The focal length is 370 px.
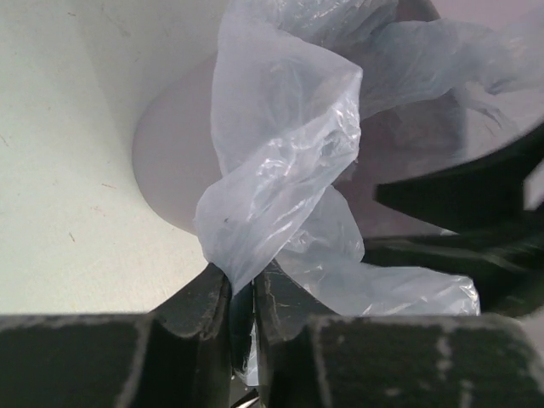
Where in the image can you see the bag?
[286, 127]

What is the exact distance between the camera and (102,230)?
397 millimetres

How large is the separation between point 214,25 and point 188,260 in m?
0.31

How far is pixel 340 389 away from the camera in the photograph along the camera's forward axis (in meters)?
0.03

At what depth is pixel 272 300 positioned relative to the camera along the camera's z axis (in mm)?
85

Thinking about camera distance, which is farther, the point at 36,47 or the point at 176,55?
the point at 176,55

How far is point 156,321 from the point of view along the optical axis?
0.113ft

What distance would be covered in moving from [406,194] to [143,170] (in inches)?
11.44

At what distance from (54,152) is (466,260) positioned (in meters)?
0.38

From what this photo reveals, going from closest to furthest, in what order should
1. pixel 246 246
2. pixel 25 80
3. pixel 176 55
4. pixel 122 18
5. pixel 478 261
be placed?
1. pixel 246 246
2. pixel 478 261
3. pixel 25 80
4. pixel 122 18
5. pixel 176 55

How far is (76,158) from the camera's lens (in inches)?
14.84

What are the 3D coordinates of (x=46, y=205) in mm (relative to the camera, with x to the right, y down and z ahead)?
(-233, 1, 361)

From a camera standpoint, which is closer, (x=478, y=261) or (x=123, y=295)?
(x=478, y=261)

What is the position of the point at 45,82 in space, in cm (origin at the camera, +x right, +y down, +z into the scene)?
(-23.1, -12.3, 35.5)

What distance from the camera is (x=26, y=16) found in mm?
343

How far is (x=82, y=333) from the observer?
31 millimetres

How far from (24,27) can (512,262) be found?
0.44 metres

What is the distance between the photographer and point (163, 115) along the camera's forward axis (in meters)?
0.42
